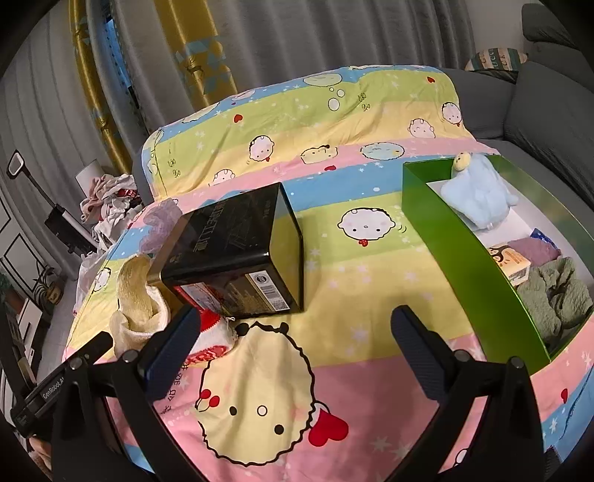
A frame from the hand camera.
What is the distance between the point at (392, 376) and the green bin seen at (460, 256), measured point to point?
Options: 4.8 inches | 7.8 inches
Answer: 4.8 inches
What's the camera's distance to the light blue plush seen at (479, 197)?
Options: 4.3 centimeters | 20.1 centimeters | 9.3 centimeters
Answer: 20.1 centimeters
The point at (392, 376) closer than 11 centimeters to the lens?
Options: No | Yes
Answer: No
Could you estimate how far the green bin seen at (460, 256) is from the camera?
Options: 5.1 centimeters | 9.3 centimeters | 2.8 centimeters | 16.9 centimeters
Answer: 16.9 centimeters
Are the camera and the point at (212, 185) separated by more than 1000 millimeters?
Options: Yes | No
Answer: No
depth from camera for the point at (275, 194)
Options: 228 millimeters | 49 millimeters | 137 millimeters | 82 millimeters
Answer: 228 millimeters
